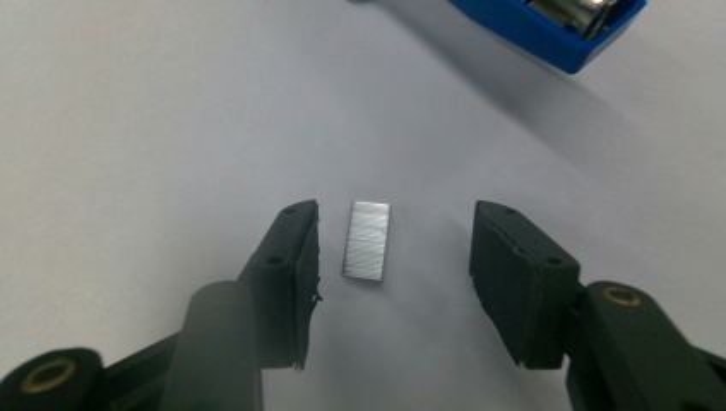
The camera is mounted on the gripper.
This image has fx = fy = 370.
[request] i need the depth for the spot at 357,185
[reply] 12.9 centimetres
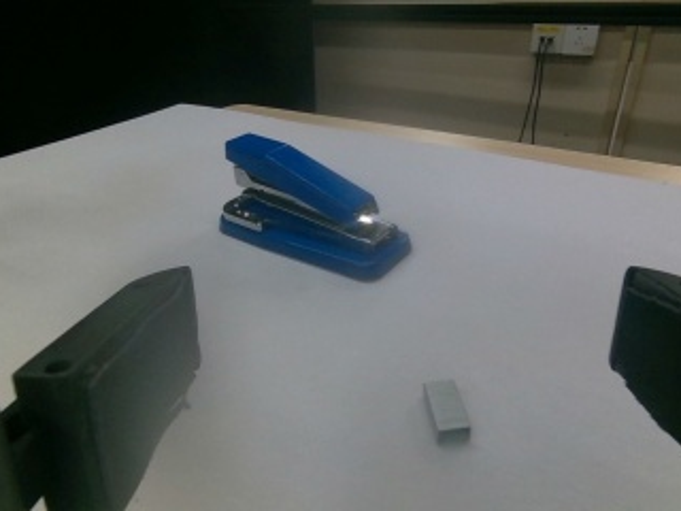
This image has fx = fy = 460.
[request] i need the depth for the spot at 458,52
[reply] 140.7 centimetres
